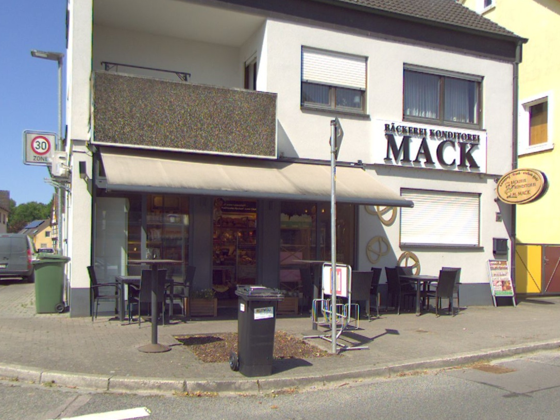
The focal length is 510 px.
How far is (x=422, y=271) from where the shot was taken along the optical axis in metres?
12.3

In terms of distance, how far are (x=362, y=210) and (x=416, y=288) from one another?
203cm

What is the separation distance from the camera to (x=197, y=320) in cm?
863

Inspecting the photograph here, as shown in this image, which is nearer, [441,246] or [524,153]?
[441,246]

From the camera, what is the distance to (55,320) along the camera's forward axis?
818 cm

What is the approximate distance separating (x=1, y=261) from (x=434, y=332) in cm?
1531

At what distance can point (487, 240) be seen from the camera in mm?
13161

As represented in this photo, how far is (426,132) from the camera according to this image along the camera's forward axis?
1240 centimetres

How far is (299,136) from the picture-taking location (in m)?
11.0

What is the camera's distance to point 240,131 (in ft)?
32.2

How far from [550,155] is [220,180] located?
12.7 metres

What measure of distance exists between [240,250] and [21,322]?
7.77 m

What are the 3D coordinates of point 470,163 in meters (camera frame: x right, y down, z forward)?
(4.58, -1.06, 12.87)

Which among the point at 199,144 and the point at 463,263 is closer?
the point at 199,144

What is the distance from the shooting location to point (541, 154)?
17362 millimetres

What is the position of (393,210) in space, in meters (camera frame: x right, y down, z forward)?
(2.59, 0.01, 12.06)

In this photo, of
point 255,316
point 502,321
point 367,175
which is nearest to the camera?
point 255,316

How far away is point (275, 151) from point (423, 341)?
4.96m

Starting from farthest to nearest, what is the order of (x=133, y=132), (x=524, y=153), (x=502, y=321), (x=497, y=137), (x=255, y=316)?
(x=524, y=153)
(x=497, y=137)
(x=502, y=321)
(x=133, y=132)
(x=255, y=316)

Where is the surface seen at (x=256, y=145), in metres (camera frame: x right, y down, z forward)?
(-0.48, -1.21, 10.01)

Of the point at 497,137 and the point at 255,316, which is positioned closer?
the point at 255,316

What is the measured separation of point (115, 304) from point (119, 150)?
9.00 ft

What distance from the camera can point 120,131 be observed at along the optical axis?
8.86 m
